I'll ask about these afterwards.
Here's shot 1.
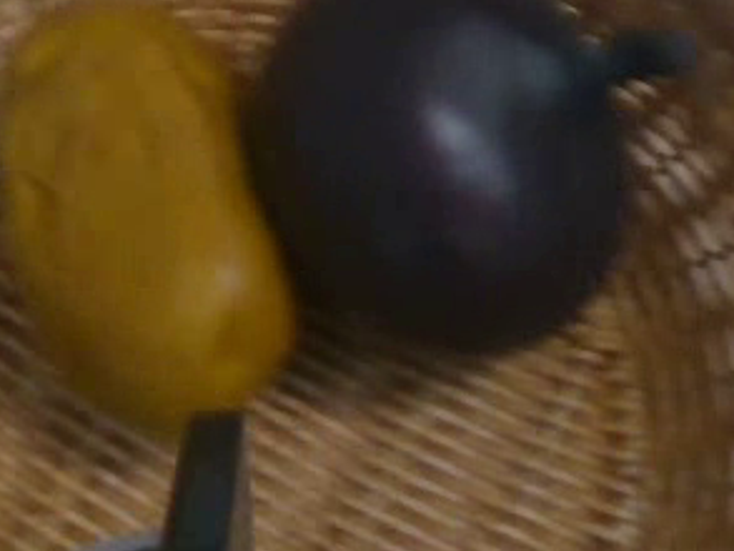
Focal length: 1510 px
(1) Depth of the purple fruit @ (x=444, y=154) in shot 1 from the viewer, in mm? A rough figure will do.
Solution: 270
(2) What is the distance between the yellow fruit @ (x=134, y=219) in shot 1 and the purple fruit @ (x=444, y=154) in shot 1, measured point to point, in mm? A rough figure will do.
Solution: 59
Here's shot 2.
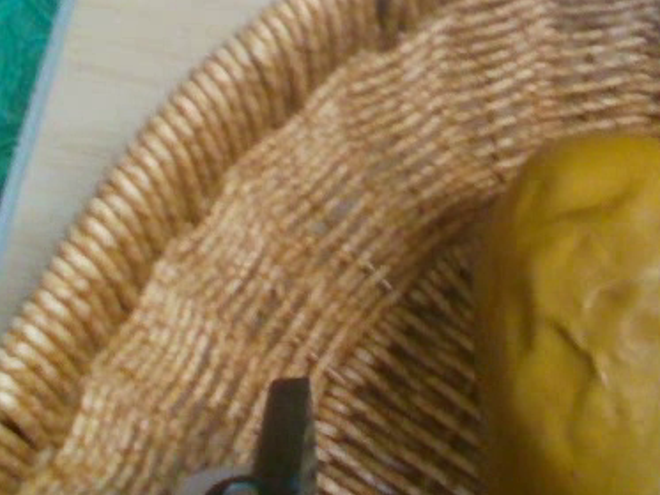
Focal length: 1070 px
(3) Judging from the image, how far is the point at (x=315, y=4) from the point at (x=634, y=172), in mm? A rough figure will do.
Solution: 66
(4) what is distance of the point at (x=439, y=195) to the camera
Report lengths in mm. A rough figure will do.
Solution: 237
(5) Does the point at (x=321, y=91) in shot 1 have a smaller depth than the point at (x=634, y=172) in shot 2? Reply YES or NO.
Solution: NO
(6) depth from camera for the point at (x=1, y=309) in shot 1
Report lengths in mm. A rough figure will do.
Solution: 336
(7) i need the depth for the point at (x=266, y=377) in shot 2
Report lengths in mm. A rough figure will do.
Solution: 224
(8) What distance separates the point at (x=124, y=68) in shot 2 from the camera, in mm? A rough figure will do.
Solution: 264
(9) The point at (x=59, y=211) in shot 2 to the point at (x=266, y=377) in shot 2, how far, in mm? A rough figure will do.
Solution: 70
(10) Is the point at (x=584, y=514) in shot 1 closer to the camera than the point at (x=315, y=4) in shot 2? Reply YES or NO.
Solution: NO
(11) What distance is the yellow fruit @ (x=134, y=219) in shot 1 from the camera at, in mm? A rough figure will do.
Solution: 279
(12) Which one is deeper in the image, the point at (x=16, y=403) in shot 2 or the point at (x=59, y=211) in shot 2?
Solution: point at (x=59, y=211) in shot 2
